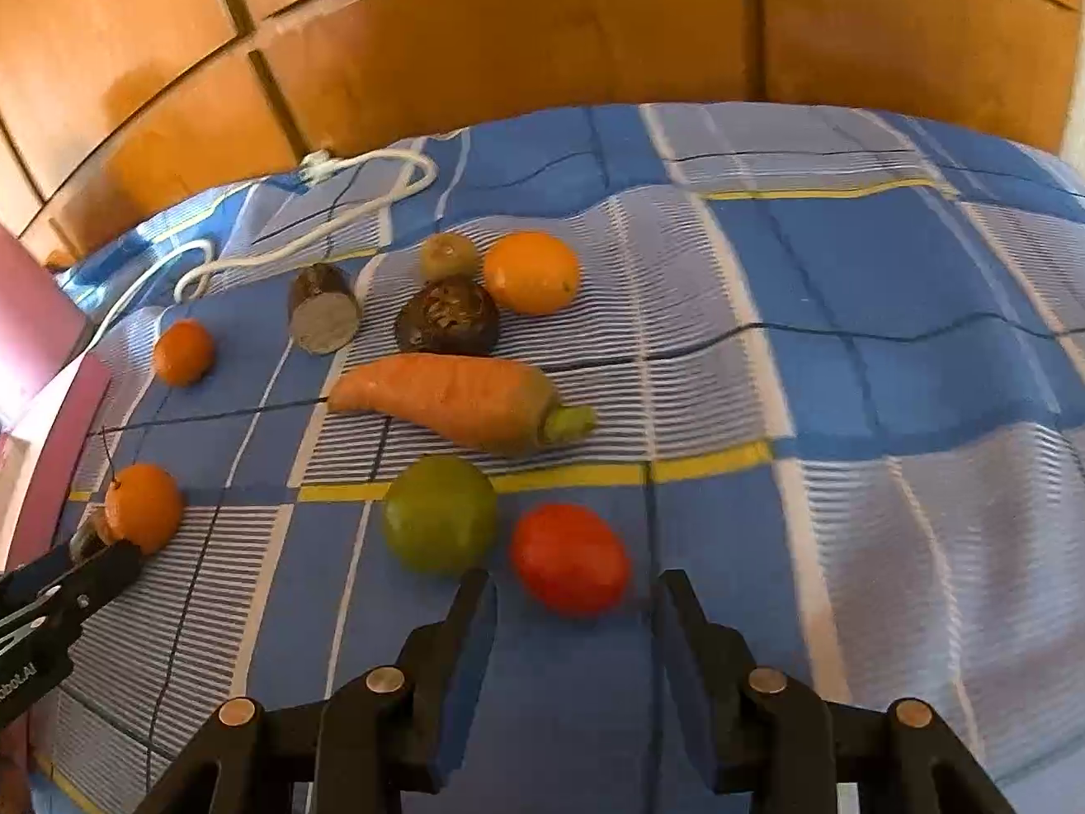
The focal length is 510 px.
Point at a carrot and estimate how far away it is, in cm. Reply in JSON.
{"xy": [495, 405], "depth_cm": 14.0}
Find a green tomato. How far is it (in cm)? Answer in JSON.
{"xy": [441, 510], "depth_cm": 12.4}
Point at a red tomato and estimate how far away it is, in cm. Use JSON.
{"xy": [568, 558], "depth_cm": 11.7}
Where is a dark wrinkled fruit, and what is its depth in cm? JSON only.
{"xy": [450, 316], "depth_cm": 17.6}
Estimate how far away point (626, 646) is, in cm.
11.8
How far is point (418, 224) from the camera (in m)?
0.248
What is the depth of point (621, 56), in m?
0.298
